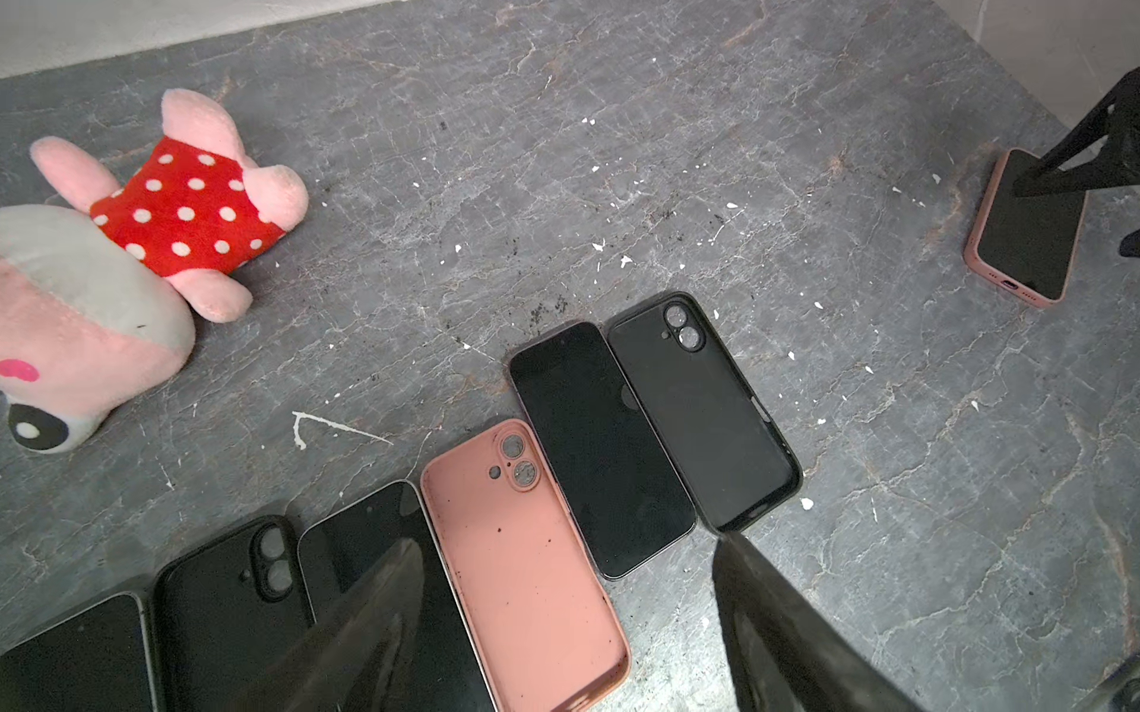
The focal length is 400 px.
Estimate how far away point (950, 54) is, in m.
0.44
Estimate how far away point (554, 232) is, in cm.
32.5
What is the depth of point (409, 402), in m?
0.27
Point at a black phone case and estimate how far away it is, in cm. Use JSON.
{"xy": [223, 631], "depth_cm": 21.7}
